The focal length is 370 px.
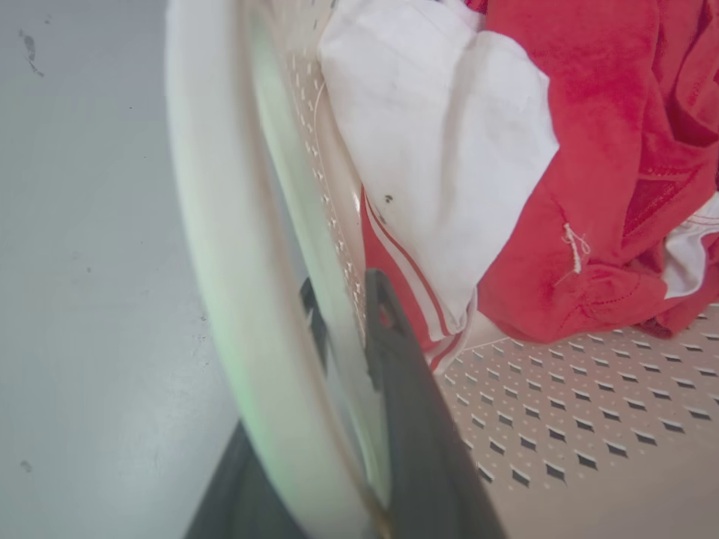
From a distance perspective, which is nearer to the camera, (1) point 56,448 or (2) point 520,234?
(2) point 520,234

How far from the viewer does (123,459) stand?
373 mm

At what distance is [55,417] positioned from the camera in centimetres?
36.0

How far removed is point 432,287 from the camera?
21.9 centimetres

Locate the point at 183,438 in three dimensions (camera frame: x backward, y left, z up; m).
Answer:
(-0.377, 0.182, -0.175)

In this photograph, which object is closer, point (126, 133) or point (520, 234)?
point (520, 234)

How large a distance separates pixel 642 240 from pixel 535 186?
0.084 meters

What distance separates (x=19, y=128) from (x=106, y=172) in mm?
89

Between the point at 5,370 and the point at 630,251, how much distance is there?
1.776 ft

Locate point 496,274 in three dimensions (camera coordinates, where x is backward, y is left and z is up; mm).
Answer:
(-220, -82, -3)

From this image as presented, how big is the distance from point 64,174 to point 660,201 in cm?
47.2

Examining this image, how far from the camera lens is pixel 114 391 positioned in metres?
0.361

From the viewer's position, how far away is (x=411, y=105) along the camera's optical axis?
0.205m

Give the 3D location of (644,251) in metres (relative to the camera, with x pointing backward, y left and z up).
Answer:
(-0.227, -0.179, 0.011)

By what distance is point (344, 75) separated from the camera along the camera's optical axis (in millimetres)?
198

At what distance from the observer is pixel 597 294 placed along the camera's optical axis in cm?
21.9

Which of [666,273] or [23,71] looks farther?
[23,71]

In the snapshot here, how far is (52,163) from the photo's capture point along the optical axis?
1.075 ft

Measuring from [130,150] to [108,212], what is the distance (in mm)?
63

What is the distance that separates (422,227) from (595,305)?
117 millimetres

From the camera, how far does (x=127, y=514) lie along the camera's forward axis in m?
0.383
